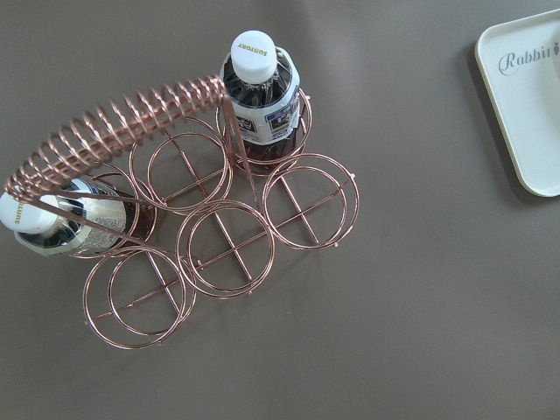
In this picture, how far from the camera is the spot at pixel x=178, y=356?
About 45.5 cm.
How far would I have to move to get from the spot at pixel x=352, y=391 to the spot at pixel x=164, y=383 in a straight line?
About 21.0 cm.
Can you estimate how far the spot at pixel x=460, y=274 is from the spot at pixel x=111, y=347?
About 40.8 cm.
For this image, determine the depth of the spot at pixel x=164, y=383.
About 45.1 cm.
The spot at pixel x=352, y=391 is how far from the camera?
About 45.9 cm.
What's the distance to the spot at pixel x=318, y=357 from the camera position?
About 46.1 cm.
